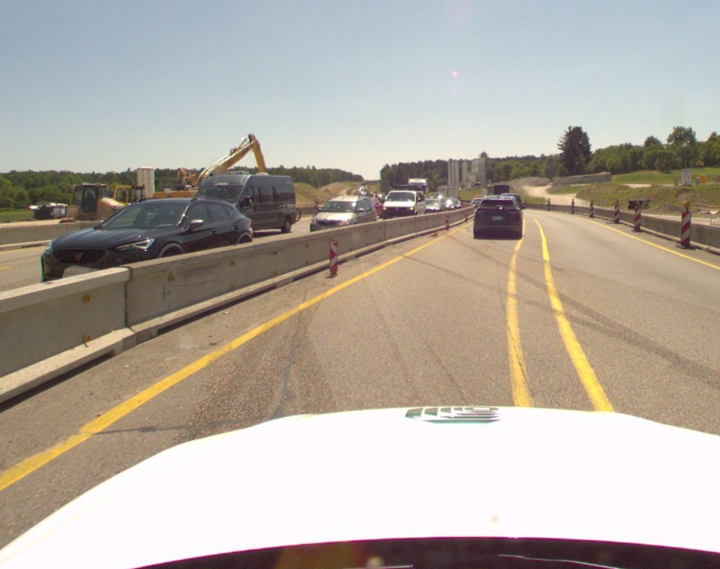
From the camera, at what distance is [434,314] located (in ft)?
24.0

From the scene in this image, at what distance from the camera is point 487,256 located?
46.2 feet

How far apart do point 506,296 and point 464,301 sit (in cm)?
79

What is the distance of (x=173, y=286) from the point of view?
7272 mm

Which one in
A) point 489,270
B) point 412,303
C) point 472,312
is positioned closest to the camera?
point 472,312

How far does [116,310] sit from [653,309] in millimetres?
6317

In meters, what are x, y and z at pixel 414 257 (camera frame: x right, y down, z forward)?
(1.42, -0.67, 14.27)

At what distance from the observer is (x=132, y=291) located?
654cm

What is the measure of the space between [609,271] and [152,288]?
27.5 ft

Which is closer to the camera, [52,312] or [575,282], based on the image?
[52,312]

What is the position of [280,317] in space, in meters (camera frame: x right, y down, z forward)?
(-0.93, 0.37, 7.56)

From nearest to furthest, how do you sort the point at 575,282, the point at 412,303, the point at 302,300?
the point at 412,303, the point at 302,300, the point at 575,282

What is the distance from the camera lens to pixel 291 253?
424 inches

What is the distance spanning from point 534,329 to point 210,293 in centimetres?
424

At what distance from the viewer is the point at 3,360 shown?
485 cm

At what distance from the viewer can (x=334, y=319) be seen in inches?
289

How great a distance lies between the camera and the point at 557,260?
511 inches

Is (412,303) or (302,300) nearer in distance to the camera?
(412,303)

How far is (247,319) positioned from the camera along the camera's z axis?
24.1ft

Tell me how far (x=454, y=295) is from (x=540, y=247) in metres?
9.02

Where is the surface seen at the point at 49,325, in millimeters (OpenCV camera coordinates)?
(-2529, 295, 5319)

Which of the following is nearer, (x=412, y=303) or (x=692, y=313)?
(x=692, y=313)

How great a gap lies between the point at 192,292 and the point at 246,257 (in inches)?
62.3
